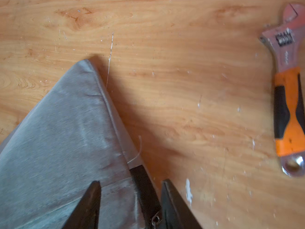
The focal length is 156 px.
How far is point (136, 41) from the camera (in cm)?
29.9
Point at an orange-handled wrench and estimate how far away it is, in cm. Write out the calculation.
Position in the image: (289, 89)
Edge pixels: (280, 164), (288, 3)
Size in the image = √((288 − 280)² + (164 − 3)²) = 161 px
Physical size ≈ 19.8 cm
Distance from the camera = focal length × physical size ÷ size in the image = 156 × 19.8 ÷ 161 = 19.2 cm
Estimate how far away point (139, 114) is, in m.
0.267
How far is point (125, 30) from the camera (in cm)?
31.5
